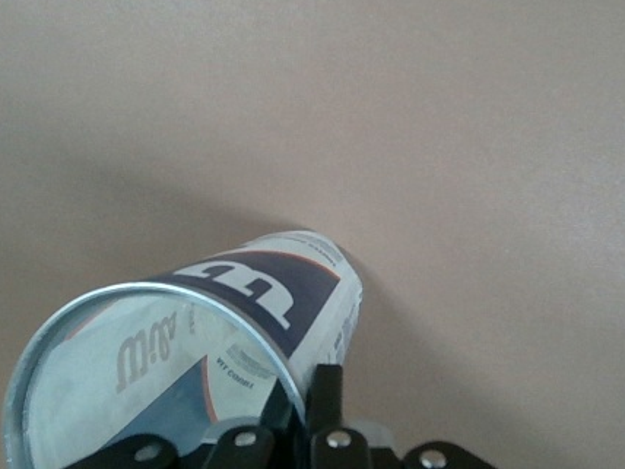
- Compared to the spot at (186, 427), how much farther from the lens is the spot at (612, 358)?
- Roughly 10.8 cm.
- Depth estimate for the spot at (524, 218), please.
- It's about 31.5 cm away.
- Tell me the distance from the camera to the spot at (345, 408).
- About 34.0 cm.
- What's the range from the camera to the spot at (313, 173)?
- Estimated at 33.2 cm.
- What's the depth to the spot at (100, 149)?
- Approximately 35.2 cm.
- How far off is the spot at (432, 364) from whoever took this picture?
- Close to 33.0 cm.
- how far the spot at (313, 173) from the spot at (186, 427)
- Close to 17.0 cm.
